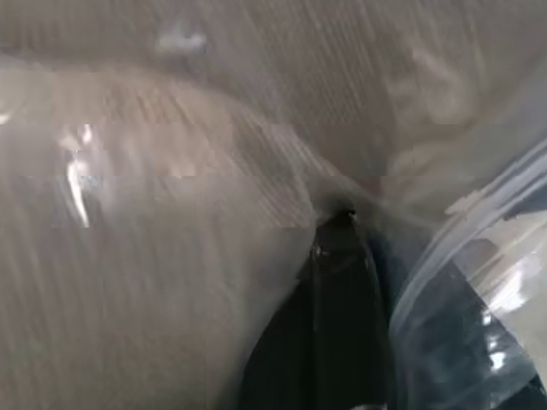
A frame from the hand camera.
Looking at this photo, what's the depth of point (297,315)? 0.075 meters.
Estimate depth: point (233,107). 0.088 meters.
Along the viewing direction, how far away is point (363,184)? 0.092 meters.
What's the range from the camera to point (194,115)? 0.085 meters.
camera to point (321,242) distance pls 0.083 meters.
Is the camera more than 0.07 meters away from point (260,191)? Yep.
